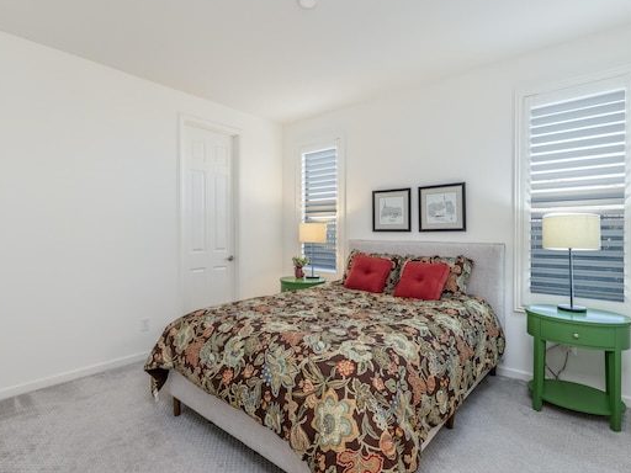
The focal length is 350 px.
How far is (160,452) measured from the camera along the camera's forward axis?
6.21 ft

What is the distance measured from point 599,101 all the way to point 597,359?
187 centimetres

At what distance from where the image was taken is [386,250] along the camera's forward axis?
354 centimetres

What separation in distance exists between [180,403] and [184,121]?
2.71 m

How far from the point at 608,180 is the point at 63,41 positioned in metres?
4.15

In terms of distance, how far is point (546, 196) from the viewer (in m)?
2.68

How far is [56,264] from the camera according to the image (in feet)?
9.15

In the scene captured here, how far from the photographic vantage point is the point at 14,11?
7.70 ft

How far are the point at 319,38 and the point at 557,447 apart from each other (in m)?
3.06

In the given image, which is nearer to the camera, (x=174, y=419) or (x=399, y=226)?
(x=174, y=419)

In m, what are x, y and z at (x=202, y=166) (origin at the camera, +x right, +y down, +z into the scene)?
(-1.24, -0.77, 3.86)

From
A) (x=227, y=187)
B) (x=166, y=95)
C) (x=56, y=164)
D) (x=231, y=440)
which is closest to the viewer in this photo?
(x=231, y=440)

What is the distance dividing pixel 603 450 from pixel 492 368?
36.9 inches

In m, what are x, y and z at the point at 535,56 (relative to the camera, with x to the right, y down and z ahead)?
(1.77, -1.45, 2.77)

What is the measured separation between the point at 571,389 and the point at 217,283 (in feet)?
11.1

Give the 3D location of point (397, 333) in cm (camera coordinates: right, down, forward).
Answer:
(43, 51, 178)

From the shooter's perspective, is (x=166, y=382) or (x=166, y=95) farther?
(x=166, y=95)

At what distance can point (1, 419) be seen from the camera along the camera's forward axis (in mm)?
2233

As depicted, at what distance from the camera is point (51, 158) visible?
2772 mm

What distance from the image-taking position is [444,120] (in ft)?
10.7

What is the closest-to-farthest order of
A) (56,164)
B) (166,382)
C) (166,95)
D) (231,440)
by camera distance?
(231,440), (166,382), (56,164), (166,95)

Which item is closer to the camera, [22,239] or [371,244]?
[22,239]

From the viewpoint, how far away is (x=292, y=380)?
1.49 meters
